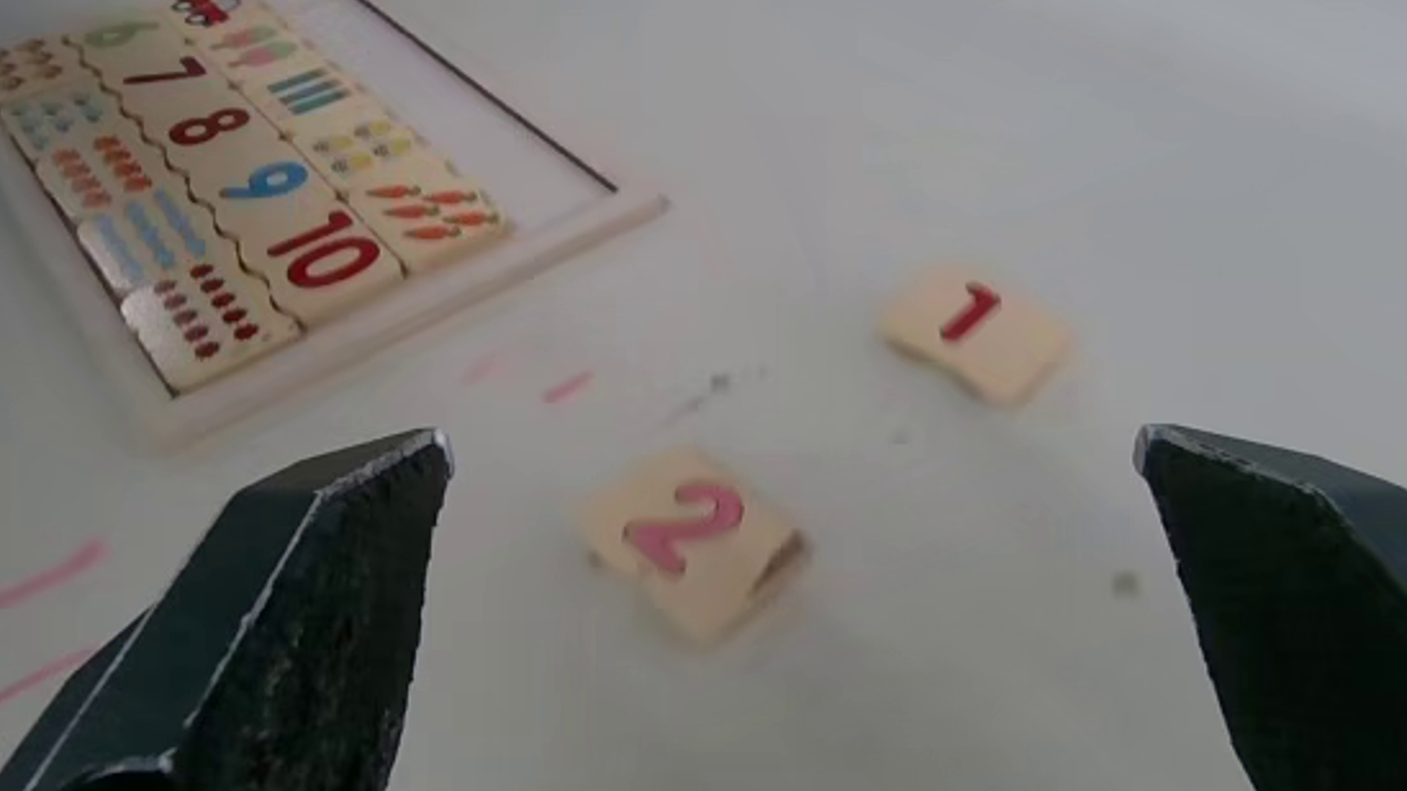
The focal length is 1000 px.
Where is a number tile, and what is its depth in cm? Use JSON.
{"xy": [204, 319], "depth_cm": 21.7}
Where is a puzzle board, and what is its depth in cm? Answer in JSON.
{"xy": [255, 173], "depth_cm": 25.5}
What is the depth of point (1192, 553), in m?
0.092
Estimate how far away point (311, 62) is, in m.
0.297
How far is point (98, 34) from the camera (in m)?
0.312
